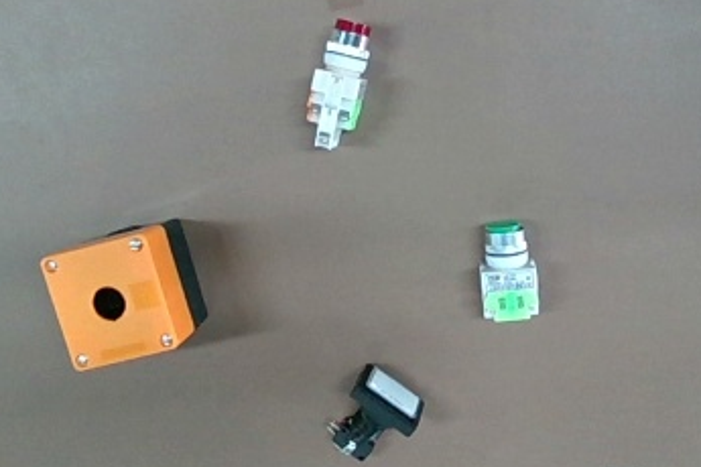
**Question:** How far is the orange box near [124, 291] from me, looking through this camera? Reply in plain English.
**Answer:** 0.490 metres from the camera.

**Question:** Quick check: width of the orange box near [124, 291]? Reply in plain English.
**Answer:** My estimate is 0.091 metres.

